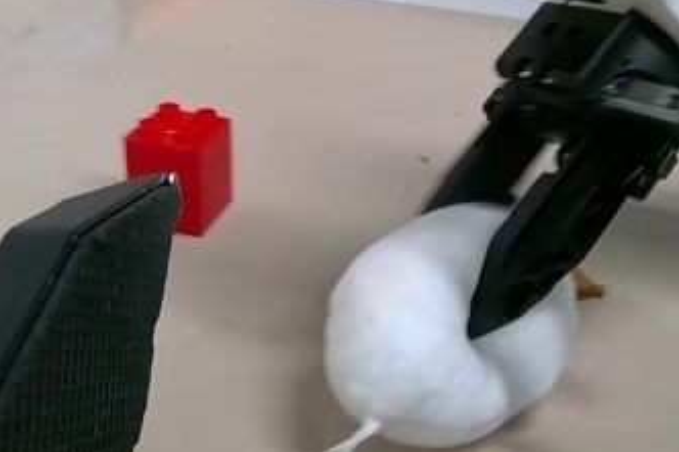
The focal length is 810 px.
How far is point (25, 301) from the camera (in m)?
0.067
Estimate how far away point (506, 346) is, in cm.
21.7
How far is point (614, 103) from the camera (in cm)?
22.1
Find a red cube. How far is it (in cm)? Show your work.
Position in the image: (176, 142)
Opposite edges: (150, 117), (227, 201)
Apparent size = √((227 − 150)² + (201 − 117)²) = 114 px
Actual size ≈ 4.4 cm
Depth = focal length × actual size ÷ apparent size = 810 × 4.4 ÷ 114 = 31.3 cm
